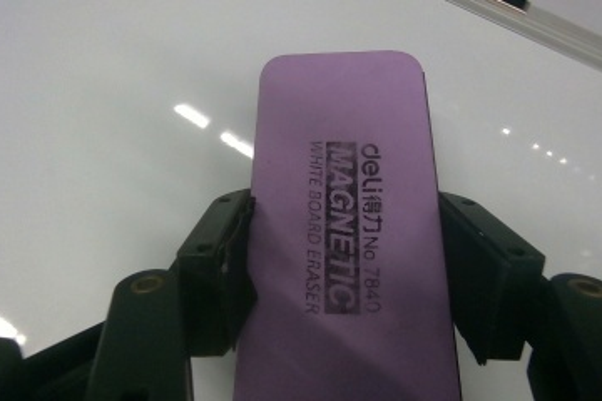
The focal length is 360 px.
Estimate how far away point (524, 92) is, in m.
0.151
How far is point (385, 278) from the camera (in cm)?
7.9
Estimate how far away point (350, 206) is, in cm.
8.4
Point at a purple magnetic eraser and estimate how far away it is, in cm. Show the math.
Location: (346, 340)
Edge pixels: (251, 226), (438, 226)
Span in the image = 438 - 251 = 187 px
Physical span ≈ 4.3 cm
Distance from the camera = focal length * physical span / span in the image = 360 * 4.3 / 187 = 8.3 cm
